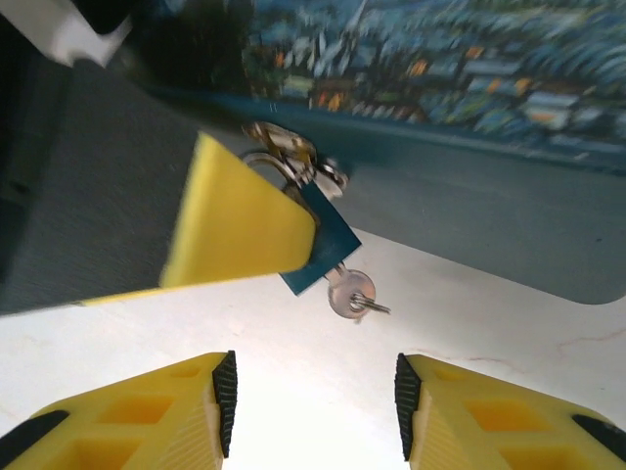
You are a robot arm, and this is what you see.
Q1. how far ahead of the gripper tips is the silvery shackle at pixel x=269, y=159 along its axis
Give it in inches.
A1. 1.5in

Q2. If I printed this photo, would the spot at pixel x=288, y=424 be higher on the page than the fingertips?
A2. no

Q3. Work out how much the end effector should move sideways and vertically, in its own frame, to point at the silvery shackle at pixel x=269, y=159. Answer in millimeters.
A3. left by 14mm, up by 42mm

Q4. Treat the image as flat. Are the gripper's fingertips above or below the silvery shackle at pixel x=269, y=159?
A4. below

